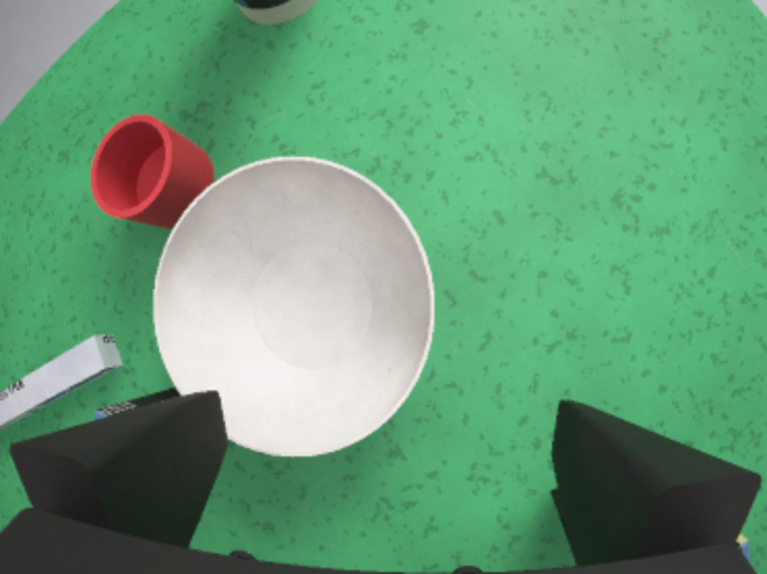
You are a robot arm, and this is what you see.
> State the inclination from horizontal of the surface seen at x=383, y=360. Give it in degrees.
48
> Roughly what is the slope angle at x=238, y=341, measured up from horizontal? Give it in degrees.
44
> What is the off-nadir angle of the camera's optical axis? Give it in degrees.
9
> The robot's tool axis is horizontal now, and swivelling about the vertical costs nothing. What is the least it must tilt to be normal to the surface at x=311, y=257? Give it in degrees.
90
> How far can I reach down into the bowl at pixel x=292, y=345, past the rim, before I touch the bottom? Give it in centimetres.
3.8
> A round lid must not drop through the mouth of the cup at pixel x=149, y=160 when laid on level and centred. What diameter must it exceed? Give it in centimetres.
4.0
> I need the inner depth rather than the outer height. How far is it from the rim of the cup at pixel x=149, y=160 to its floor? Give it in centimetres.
3.2
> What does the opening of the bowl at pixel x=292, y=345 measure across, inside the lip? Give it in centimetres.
10.9
